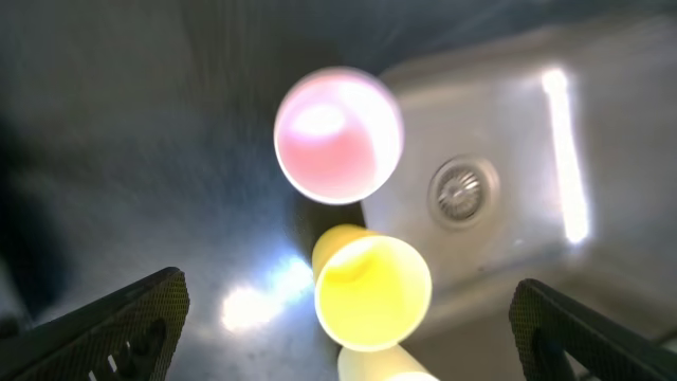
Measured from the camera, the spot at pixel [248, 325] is twenty-eight centimetres away.
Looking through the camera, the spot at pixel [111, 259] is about twenty-five centimetres away.
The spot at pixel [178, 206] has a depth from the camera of twenty-six centimetres.
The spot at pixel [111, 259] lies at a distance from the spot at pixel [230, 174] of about eleven centimetres.
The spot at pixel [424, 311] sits twenty-two centimetres from the camera.
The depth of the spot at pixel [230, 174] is twenty-seven centimetres.
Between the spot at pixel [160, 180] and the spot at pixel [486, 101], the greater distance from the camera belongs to the spot at pixel [486, 101].
